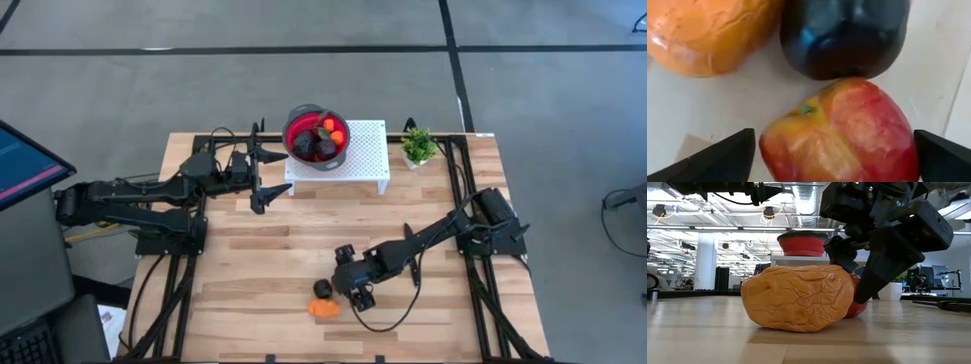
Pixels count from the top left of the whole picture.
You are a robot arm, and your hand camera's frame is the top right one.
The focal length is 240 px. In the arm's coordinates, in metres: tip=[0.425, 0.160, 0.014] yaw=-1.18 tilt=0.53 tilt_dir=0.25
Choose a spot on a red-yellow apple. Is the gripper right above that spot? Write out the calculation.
Red-yellow apple: at (842, 152)
Spot straight below the gripper: (835, 137)
Offset right in the picture ≈ -0.001 m
Offset up in the picture ≈ -0.005 m
Picture right, in the arm's axes = (cos(yaw), sin(yaw)) = (cos(-1.18), sin(-1.18)) = (0.381, -0.925)
Picture up, in the arm's axes = (-sin(yaw), cos(yaw)) = (0.925, 0.381)
Move = offset right × picture right + offset up × picture up = -0.001 × (0.381, -0.925) + (-0.005) × (0.925, 0.381) = (-0.005, -0.001) m
Target = tip + move = (0.425, 0.160) + (-0.005, -0.001) = (0.420, 0.159) m
Length of the move = √((-0.005)² + (-0.001)²) = 0.005 m
Lined up (within 0.02 m)? 0.005 < 0.02, so yes
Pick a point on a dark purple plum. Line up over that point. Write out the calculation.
Dark purple plum: at (845, 17)
Spot straight below the gripper: (835, 137)
Offset right in the picture ≈ 0.000 m
Offset up in the picture ≈ 0.045 m
Picture right, in the arm's axes = (cos(yaw), sin(yaw)) = (cos(-1.18), sin(-1.18)) = (0.381, -0.925)
Picture up, in the arm's axes = (-sin(yaw), cos(yaw)) = (0.925, 0.381)
Move = offset right × picture right + offset up × picture up = 0.000 × (0.381, -0.925) + 0.045 × (0.925, 0.381) = (0.042, 0.017) m
Target = tip + move = (0.425, 0.160) + (0.042, 0.017) = (0.467, 0.177) m
Length of the move = √(0.042² + 0.017²) = 0.045 m
Lined up before the move (within 0.02 m)? 0.045 ≥ 0.02, so no
